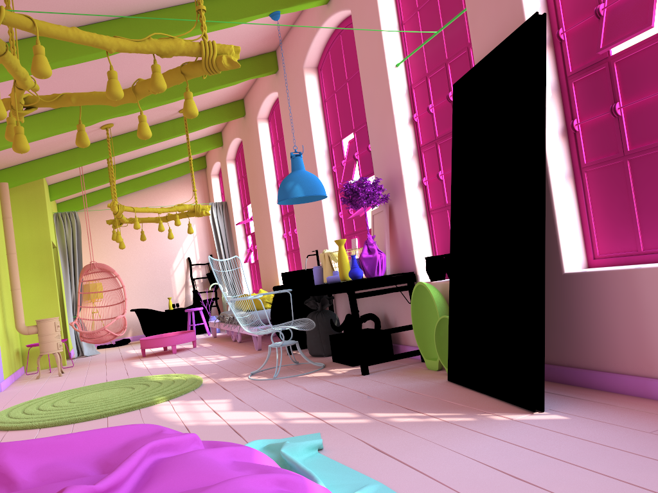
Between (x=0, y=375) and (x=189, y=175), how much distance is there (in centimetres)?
729

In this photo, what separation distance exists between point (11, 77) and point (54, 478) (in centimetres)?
440

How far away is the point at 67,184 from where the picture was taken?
10639 mm

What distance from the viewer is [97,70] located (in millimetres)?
6295

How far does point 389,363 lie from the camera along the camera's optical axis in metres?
5.27

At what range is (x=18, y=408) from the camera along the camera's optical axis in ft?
17.5

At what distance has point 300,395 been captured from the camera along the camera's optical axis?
14.5ft

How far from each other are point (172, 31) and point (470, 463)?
4786mm

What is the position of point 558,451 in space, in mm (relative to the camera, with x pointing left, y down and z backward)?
(-991, 860, -2466)

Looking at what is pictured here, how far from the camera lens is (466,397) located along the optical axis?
3.61m

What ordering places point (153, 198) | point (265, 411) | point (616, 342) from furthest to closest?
point (153, 198)
point (265, 411)
point (616, 342)

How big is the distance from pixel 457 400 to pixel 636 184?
1.65 m

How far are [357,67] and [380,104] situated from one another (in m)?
1.05

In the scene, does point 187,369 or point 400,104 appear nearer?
point 400,104

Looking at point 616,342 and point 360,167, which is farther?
point 360,167

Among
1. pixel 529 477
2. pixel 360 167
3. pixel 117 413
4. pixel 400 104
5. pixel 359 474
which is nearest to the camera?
pixel 529 477

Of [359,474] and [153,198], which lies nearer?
[359,474]

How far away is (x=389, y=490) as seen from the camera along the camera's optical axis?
2287mm

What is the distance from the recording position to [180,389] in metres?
5.17

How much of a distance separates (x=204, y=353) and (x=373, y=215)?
3.90 meters

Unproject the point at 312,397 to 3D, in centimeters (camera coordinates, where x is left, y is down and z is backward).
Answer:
(12, 108, -426)

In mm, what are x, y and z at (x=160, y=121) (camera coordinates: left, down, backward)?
(2747, -2143, -9282)

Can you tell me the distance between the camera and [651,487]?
2.00 metres
